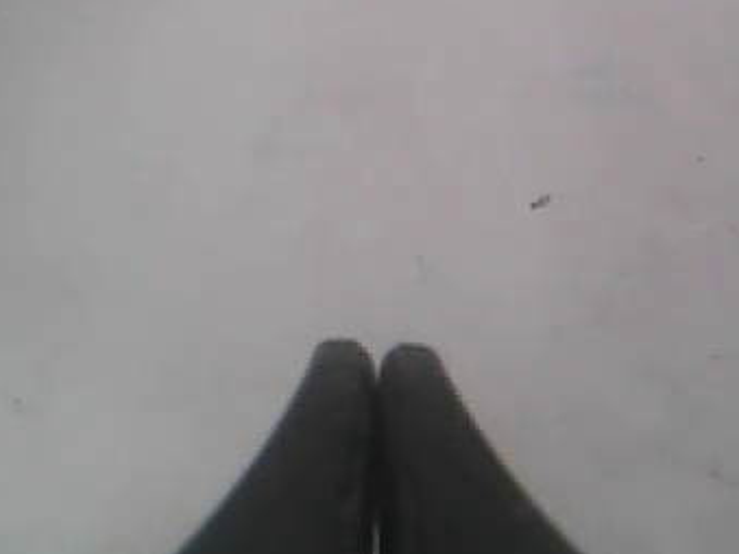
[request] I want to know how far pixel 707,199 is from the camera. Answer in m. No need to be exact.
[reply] Maybe 0.31 m.
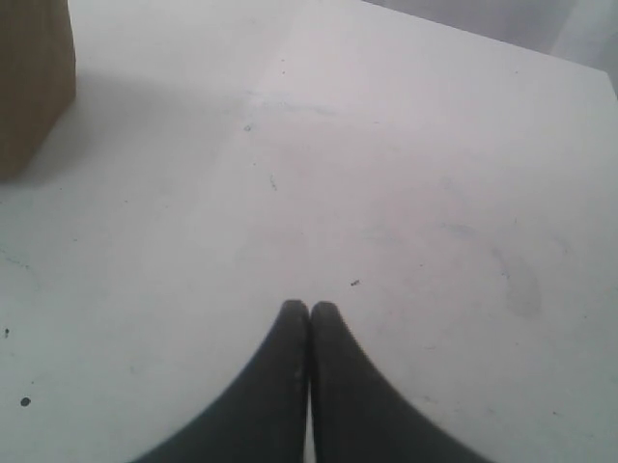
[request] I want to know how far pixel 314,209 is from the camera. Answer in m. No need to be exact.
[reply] Maybe 0.36 m.
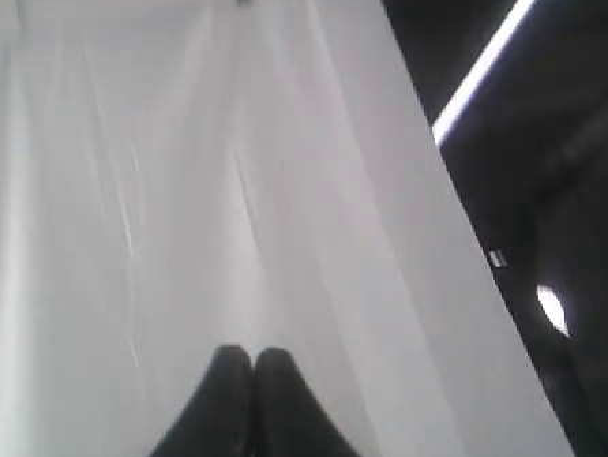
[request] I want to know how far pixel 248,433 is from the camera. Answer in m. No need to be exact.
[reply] Maybe 0.09 m.
